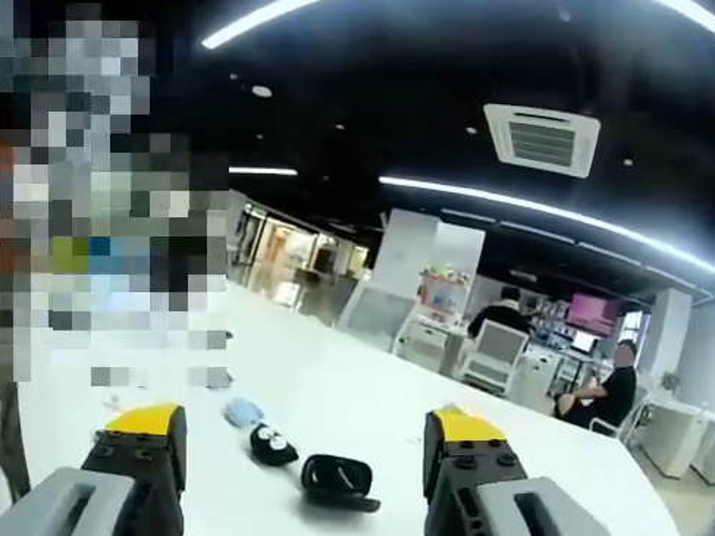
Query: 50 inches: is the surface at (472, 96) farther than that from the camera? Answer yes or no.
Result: yes
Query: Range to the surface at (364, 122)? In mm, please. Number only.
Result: 3044
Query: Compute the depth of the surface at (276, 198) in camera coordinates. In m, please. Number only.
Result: 4.885
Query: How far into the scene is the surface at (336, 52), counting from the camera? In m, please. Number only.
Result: 2.017
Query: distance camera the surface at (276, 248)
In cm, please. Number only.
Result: 490.5
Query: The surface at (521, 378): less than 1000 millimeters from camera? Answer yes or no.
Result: no
